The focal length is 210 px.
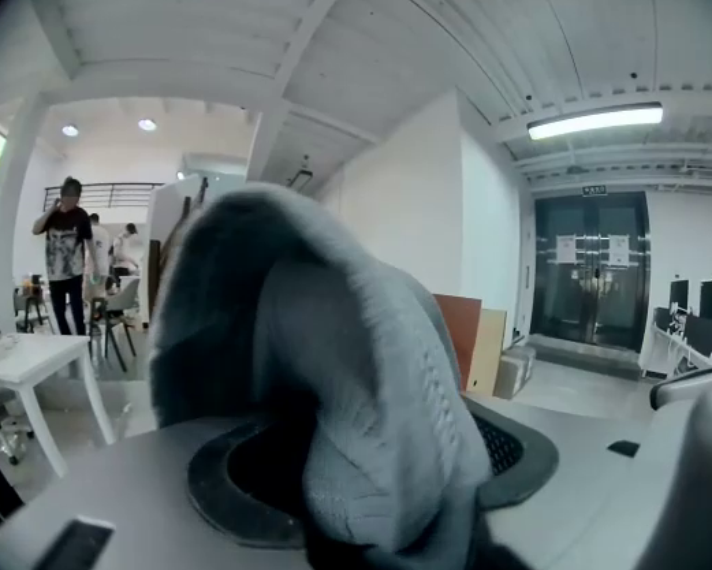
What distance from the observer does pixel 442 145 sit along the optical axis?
1.503 m

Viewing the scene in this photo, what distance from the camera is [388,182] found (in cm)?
210.8

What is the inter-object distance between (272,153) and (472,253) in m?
3.064

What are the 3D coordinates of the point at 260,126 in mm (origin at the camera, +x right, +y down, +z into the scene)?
(-1044, -1676, 1813)

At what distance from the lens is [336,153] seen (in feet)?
9.100

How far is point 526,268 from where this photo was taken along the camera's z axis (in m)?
2.677

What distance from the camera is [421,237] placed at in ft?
5.675

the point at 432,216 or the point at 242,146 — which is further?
the point at 242,146

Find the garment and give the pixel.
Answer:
[350,392]

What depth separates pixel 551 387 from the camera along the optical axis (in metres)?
1.601

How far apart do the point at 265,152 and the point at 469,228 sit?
2.575m

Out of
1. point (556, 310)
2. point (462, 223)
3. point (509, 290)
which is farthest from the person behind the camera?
point (556, 310)

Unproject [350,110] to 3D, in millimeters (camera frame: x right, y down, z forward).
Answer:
(-97, -1885, 1855)

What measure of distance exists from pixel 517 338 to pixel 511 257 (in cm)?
139.7

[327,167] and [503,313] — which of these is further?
[327,167]

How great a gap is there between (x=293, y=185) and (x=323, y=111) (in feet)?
4.993

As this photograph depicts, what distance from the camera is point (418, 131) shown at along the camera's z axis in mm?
1719

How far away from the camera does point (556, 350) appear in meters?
2.320
